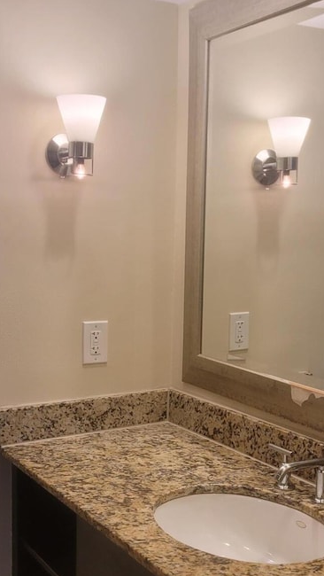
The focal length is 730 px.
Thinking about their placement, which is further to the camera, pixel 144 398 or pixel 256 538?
pixel 144 398

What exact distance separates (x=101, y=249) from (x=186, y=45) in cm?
64

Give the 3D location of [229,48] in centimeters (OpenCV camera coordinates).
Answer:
(18, -65, 201)

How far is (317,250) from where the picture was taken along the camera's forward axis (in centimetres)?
178

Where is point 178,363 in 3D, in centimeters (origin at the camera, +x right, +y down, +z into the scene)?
(5, 23, 223)

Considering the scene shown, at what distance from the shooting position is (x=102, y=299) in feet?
6.92

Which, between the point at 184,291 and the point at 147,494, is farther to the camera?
the point at 184,291

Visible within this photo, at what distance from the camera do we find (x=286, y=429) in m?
1.81

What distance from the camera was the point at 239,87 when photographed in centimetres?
201

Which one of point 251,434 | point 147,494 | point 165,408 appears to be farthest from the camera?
point 165,408

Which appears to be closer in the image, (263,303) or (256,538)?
(256,538)

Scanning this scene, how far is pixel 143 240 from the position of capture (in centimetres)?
217

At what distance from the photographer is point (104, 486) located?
165cm

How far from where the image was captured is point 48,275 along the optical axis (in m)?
2.01

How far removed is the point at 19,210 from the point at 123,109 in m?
0.43

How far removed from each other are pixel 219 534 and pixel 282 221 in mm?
803

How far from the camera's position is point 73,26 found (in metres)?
2.00

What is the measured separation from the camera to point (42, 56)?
1.96 metres

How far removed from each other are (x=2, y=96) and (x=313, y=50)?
79 centimetres

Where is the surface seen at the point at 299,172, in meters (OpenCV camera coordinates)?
(0.34, -0.29, 1.84)

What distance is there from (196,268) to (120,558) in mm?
939

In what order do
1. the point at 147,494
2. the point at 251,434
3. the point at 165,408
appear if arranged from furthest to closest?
the point at 165,408, the point at 251,434, the point at 147,494

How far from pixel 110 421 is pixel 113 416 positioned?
17 mm
